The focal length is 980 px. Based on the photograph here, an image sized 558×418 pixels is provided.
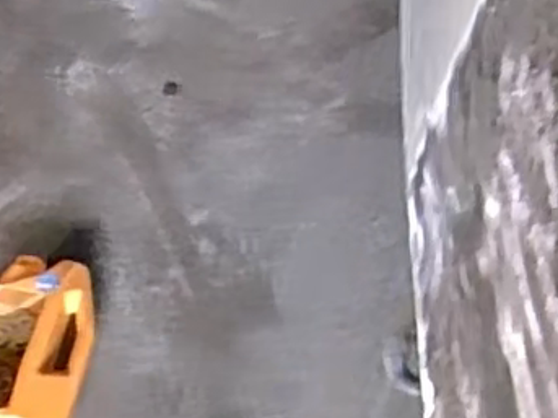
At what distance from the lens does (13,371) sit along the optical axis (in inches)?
50.28

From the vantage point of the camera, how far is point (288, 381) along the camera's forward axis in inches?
50.66

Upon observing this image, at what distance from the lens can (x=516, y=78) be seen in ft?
0.797

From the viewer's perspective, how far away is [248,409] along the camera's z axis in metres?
1.268

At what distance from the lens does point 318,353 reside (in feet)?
4.280

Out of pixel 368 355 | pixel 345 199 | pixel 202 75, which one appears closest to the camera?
pixel 368 355

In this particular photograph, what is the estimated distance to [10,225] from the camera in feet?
4.740

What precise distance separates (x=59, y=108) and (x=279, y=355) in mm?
550

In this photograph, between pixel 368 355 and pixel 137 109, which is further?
pixel 137 109

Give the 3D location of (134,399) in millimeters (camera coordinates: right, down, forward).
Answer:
(-189, 249, 1289)

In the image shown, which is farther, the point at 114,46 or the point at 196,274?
the point at 114,46

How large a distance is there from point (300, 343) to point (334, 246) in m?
0.165

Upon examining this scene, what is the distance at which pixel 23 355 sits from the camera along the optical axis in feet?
4.183

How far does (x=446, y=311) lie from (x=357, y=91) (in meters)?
1.252

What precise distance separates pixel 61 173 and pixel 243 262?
33.1 centimetres

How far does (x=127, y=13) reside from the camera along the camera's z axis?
1715 millimetres

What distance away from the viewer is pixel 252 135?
156.0 cm

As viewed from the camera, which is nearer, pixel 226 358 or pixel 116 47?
pixel 226 358

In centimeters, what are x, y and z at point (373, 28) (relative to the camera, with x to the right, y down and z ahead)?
(16.0, -30.6, 166.4)

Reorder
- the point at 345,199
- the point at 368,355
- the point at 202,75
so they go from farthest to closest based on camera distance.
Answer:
the point at 202,75, the point at 345,199, the point at 368,355

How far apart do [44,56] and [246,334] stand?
64.1cm

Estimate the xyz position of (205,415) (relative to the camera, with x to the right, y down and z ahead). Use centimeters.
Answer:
(-9.4, 26.6, 127.0)

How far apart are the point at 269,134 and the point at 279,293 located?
0.305 metres
